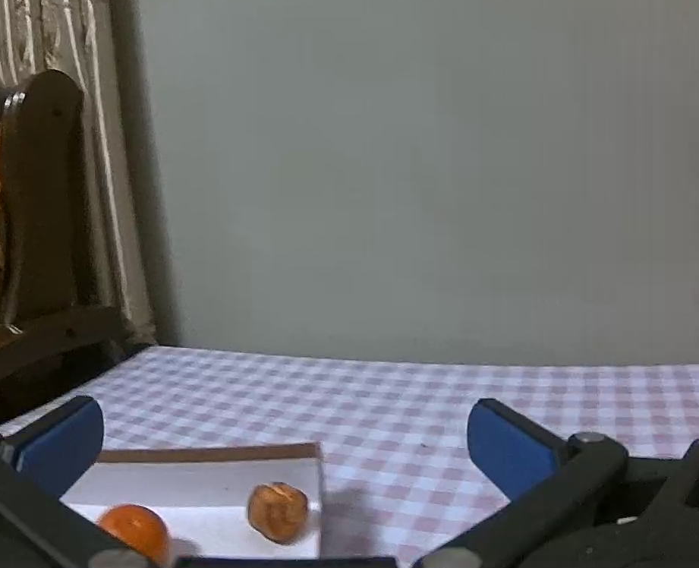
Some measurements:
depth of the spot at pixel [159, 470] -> I'd estimate 33.1 centimeters.
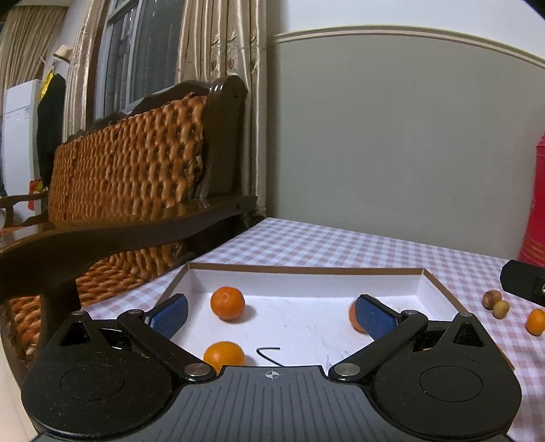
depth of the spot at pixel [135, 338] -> I'd estimate 7.2 centimeters.
